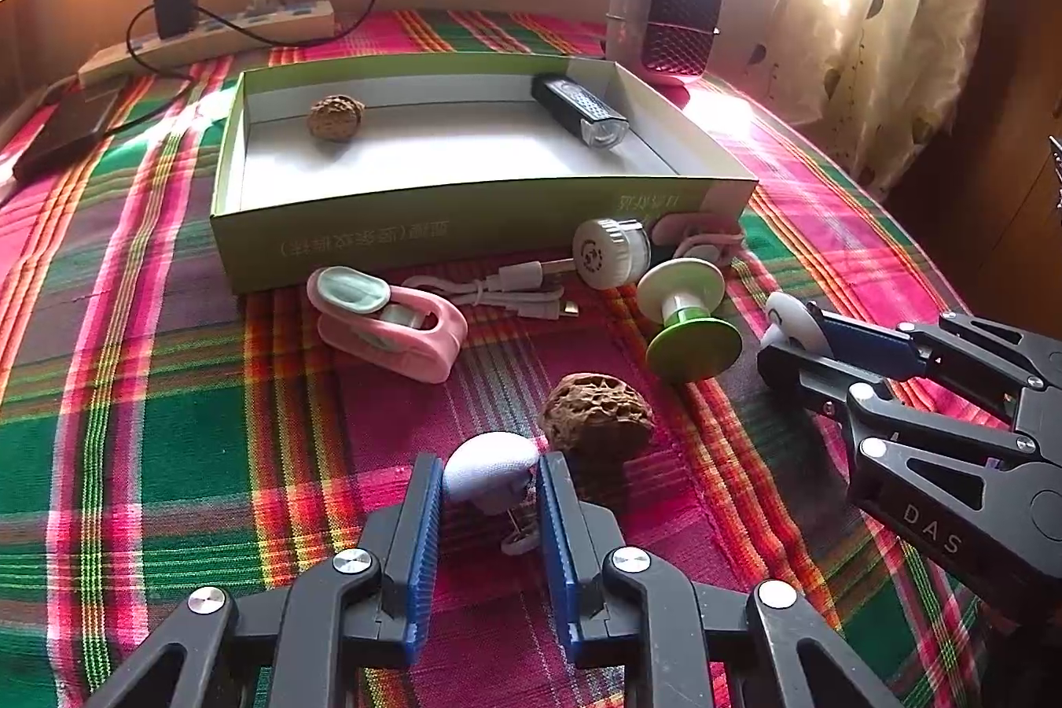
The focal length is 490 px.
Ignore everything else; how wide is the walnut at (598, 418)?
29 millimeters wide.

